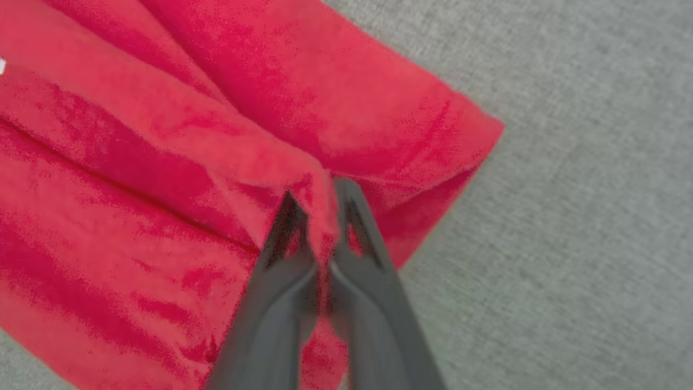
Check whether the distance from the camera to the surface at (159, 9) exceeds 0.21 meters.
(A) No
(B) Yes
A

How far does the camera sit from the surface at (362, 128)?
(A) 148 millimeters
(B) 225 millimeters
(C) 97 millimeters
A

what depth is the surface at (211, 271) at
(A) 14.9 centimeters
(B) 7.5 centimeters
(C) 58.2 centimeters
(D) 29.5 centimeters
A

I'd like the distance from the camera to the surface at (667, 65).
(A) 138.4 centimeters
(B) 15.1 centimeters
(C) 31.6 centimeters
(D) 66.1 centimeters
B

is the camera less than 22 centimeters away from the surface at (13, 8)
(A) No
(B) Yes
B

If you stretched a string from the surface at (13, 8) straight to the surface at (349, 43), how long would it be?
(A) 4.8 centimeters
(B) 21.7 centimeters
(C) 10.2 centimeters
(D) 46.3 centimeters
C

